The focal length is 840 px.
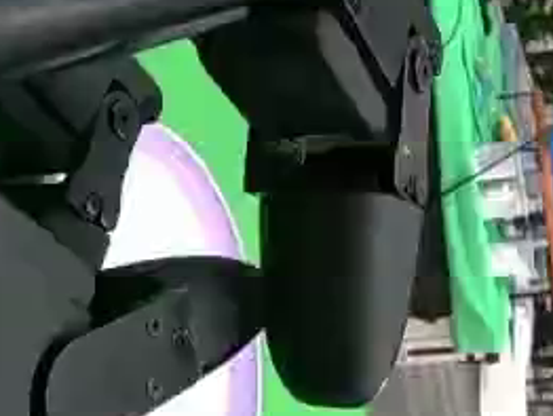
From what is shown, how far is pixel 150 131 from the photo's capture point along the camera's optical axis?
0.360 metres

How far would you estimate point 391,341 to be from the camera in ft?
0.468

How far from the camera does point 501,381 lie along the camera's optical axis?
1.491 m

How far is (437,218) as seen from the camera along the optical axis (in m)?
1.119

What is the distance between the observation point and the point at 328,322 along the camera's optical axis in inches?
5.47

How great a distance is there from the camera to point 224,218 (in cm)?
42.5

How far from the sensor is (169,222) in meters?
0.399

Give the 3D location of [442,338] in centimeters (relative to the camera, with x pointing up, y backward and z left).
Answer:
(-19.1, -119.8, -24.0)

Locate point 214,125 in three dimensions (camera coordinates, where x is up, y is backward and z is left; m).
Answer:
(0.048, -0.483, 0.035)

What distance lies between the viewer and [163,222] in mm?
395

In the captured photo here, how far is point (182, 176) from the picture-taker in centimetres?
39.8

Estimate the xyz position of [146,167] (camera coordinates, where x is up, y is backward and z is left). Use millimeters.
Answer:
(18, -377, 58)
